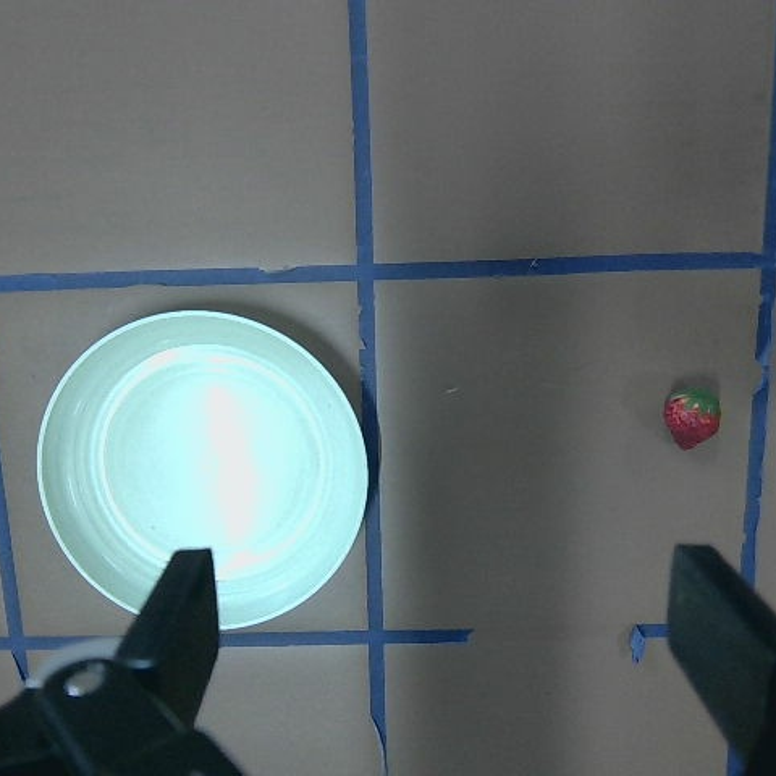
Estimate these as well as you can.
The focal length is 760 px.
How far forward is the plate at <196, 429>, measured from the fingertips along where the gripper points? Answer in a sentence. Measured along the approach axis, the fingertips are short of the plate at <196, 429> by 12 in.
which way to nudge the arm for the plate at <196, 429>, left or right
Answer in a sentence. In this image, the plate at <196, 429> sits on the gripper's left.
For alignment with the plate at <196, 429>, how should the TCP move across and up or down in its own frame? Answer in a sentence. The sideways and vertical offset from the gripper's axis to the plate at <196, 429> is 5 in to the left and 2 in down.
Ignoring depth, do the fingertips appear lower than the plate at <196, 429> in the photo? Yes.
